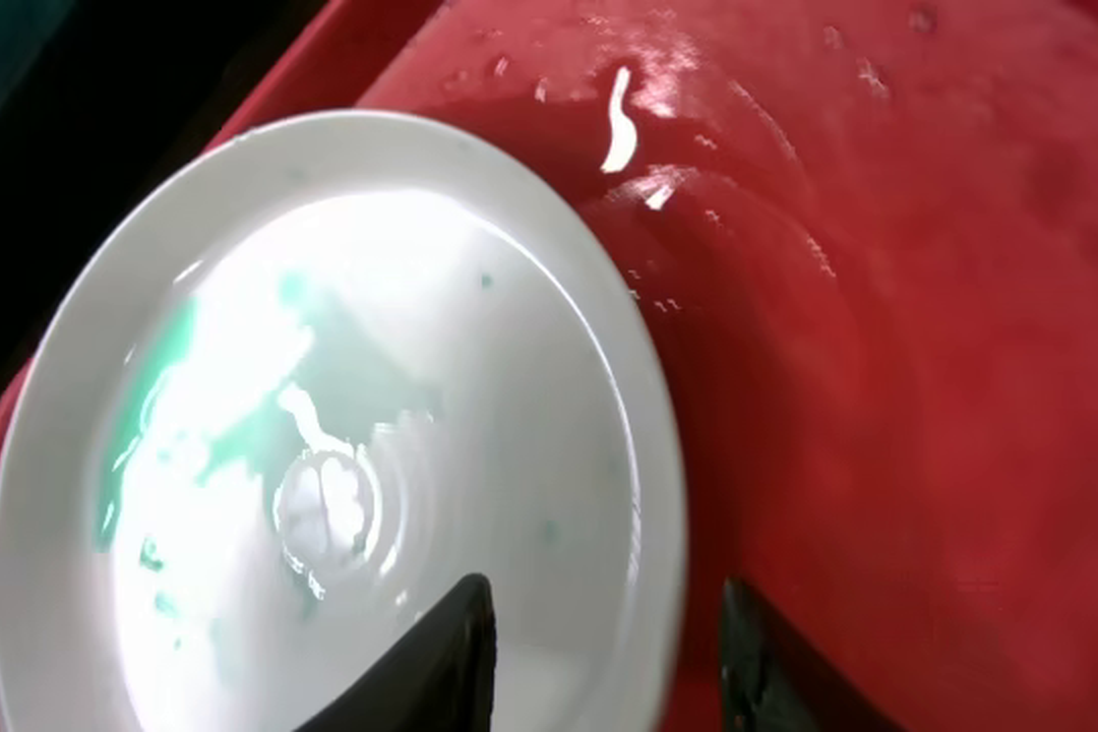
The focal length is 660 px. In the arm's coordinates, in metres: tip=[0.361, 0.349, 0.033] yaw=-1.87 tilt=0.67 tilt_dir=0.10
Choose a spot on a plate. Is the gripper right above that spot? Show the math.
Plate: pixel (342, 413)
Going straight down, the gripper lands at: (644, 582)
Gap right in the picture ≈ -0.073 m
Gap up in the picture ≈ 0.033 m
Picture right, in the arm's axes = (cos(yaw), sin(yaw)) = (cos(-1.87), sin(-1.87)) = (-0.295, -0.956)
Picture up, in the arm's axes = (-sin(yaw), cos(yaw)) = (0.956, -0.295)
Move = gap right × picture right + gap up × picture up = -0.073 × (-0.295, -0.956) + 0.033 × (0.956, -0.295) = (0.053, 0.060) m
Goal = tip + move = (0.361, 0.349) + (0.053, 0.060) = (0.414, 0.409) m
Length of the move = √(0.053² + 0.060²) = 0.080 m
Lined up (within 0.02 m)? 0.080 ≥ 0.02, so no
